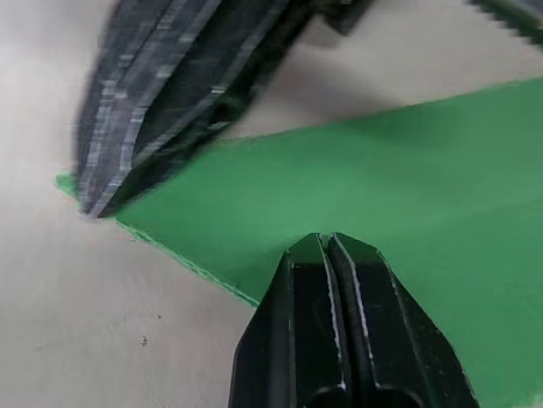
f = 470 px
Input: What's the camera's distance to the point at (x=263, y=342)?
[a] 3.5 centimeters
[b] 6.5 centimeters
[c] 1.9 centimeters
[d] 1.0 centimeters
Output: b
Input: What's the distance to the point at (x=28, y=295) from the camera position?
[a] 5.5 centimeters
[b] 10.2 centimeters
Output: b
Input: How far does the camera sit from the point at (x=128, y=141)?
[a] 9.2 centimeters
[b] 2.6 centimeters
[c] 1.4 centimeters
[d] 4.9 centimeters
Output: a
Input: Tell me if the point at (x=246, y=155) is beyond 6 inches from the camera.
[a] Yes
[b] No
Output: b
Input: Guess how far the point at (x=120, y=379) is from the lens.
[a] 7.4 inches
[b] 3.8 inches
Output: b
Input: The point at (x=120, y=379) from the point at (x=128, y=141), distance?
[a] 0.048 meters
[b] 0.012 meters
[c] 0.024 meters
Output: a
